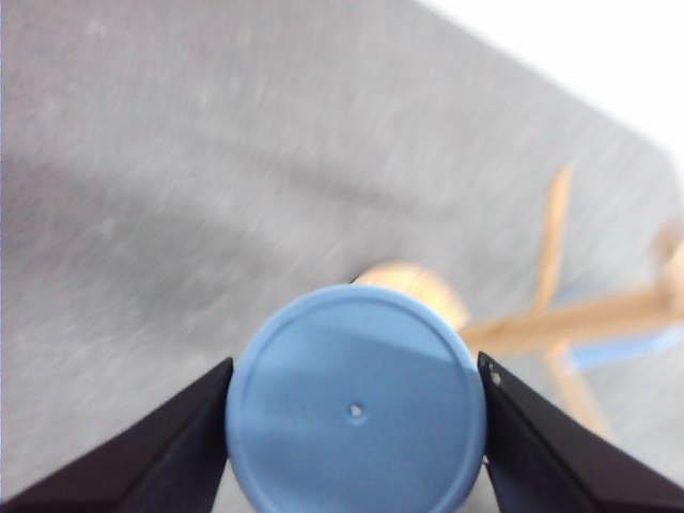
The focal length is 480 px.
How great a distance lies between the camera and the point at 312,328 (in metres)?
0.109

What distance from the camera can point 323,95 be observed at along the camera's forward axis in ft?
1.454

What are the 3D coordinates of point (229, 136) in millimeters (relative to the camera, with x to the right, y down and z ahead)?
(-98, -92, 376)

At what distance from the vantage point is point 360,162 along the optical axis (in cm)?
44.6

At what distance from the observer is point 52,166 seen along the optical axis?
29.9 cm

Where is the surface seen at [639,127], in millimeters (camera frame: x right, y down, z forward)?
(482, -218, 830)

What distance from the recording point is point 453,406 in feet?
0.349

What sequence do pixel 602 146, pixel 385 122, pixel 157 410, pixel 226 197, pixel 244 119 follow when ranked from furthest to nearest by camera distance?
pixel 602 146
pixel 385 122
pixel 244 119
pixel 226 197
pixel 157 410

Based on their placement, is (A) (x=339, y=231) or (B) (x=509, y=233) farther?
(B) (x=509, y=233)

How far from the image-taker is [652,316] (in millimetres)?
238

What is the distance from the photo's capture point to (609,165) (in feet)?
2.382

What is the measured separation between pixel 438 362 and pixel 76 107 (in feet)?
1.025

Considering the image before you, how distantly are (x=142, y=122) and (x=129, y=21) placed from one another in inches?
3.17

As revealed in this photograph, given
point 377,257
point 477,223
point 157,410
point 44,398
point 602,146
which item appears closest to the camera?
point 157,410

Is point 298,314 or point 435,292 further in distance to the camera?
point 435,292

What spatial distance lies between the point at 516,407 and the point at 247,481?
0.191ft

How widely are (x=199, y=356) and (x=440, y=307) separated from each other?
0.216m

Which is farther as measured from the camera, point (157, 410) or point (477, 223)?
point (477, 223)

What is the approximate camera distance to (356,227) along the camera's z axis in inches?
16.63

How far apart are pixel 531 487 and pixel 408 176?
1.332 feet

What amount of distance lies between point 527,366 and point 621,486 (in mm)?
455

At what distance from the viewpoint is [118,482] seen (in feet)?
0.241

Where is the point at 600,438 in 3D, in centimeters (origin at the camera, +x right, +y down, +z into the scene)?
(4.3, 3.2, 8.7)
